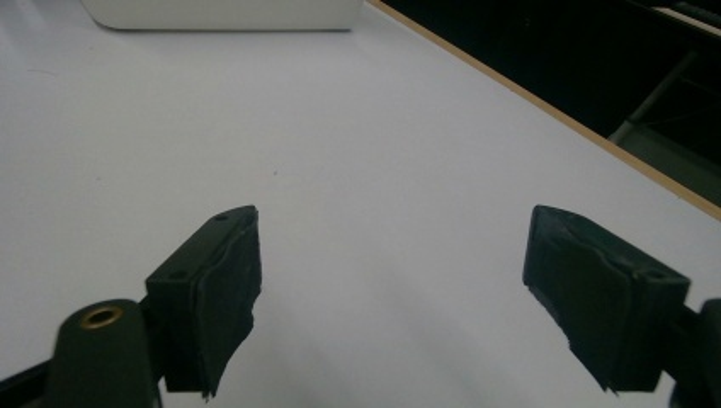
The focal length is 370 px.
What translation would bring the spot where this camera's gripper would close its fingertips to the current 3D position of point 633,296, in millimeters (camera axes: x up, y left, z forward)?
(-10, -39, -48)

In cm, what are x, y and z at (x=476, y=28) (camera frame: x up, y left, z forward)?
(68.7, -45.8, 143.7)

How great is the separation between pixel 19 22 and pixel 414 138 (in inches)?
11.72

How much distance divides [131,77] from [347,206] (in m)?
0.177

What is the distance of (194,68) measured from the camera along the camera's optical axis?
0.925 feet

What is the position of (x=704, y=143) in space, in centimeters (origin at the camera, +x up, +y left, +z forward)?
(24.1, -138.5, 147.5)

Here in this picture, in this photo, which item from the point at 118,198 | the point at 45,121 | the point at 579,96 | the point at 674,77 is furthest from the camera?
the point at 579,96

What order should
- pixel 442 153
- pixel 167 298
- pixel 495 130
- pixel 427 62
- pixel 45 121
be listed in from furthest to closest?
pixel 427 62
pixel 495 130
pixel 442 153
pixel 45 121
pixel 167 298

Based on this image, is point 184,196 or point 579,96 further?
point 579,96

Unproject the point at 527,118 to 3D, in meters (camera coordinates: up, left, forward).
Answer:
(0.092, -0.180, 0.394)

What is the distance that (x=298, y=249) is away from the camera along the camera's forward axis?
18.6 centimetres

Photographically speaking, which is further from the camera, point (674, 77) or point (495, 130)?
point (674, 77)

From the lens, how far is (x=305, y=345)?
151 mm

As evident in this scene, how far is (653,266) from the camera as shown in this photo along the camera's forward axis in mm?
67

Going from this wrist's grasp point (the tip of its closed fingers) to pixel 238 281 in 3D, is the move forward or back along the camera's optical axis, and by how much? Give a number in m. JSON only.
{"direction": "back", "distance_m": 0.032}

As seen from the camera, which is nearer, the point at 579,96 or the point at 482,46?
the point at 482,46

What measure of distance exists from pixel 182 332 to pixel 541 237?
0.081 meters

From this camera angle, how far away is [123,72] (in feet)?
0.833

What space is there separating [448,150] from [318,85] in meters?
0.123

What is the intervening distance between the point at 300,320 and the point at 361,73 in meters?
0.268

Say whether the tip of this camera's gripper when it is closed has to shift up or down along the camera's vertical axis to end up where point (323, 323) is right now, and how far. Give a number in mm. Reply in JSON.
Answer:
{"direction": "down", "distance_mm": 46}

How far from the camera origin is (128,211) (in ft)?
0.571

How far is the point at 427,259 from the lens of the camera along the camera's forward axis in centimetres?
20.6

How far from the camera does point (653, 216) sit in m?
0.312

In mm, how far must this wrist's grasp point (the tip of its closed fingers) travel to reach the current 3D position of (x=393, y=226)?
106

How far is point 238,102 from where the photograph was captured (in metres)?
0.266

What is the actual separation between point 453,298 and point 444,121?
0.626 ft
